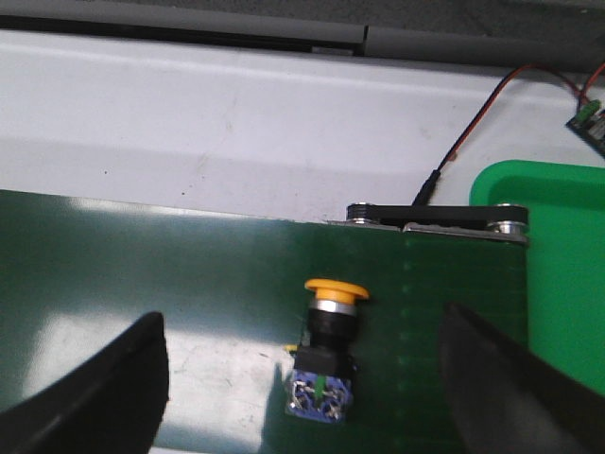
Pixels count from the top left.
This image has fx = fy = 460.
The left/right displacement of the small circuit board @ (587, 123) relative to the tool tip is 23 cm to the right.
The left/right displacement of the green tray @ (563, 196) relative to the tool tip is 20 cm to the right.
The forward offset of the small circuit board @ (587, 123) from the gripper's fingertips along the gripper's axis is 29 cm.
